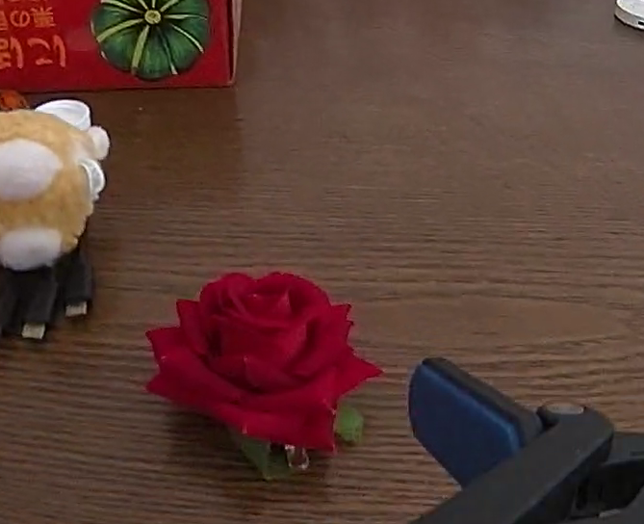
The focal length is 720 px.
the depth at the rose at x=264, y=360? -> Close to 18.2 cm.
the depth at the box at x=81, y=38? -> Close to 32.9 cm.
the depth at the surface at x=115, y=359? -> Close to 21.8 cm.
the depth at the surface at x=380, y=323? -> Close to 23.6 cm.
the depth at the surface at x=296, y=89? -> Close to 35.7 cm.
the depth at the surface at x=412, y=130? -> Close to 32.7 cm.
